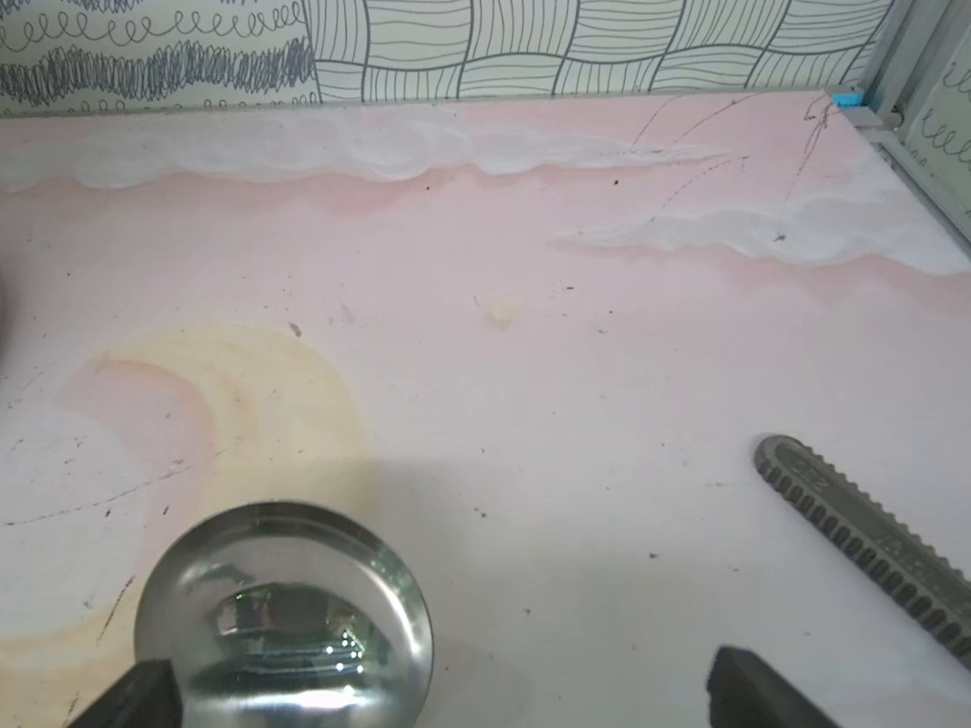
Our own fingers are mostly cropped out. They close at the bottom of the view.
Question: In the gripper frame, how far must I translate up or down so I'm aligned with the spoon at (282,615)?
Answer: 24mm down

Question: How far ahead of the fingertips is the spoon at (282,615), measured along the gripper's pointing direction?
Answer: 33mm

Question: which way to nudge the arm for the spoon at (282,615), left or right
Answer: left

